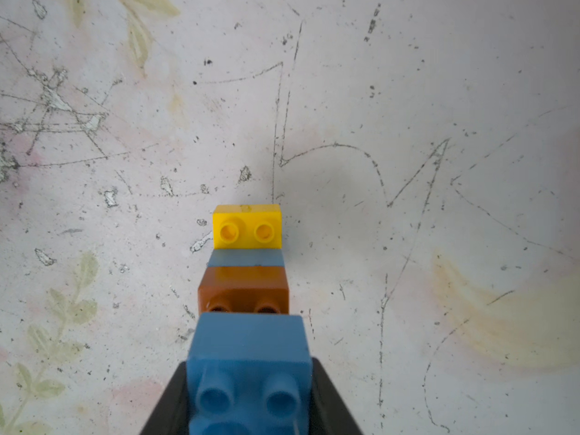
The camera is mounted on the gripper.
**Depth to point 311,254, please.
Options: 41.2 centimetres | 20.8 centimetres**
20.8 centimetres

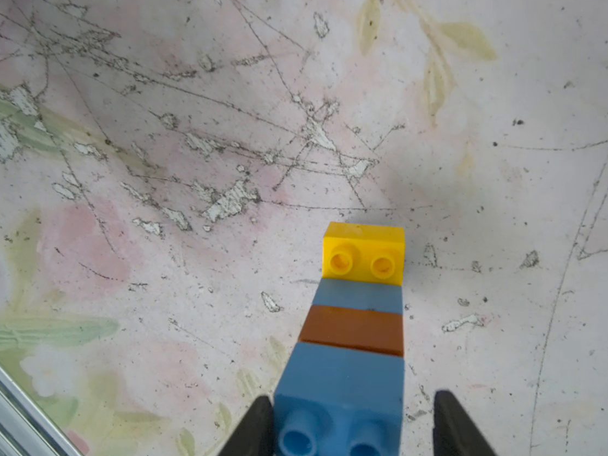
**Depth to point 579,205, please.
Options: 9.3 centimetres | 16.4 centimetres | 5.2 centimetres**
16.4 centimetres

